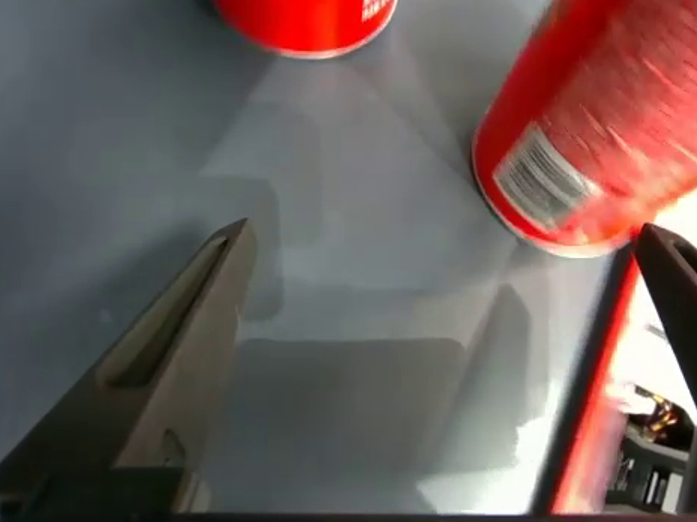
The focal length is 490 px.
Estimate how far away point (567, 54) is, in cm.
10.8
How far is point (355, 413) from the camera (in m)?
0.145
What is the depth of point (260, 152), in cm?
16.3
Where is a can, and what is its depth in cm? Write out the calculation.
Pixel: (311, 20)
Endpoints: (226, 20), (389, 20)
Apparent size = 389 − 226 = 163 px
Actual size ≈ 5.6 cm
Distance = focal length × actual size ÷ apparent size = 490 × 5.6 ÷ 163 = 16.8 cm
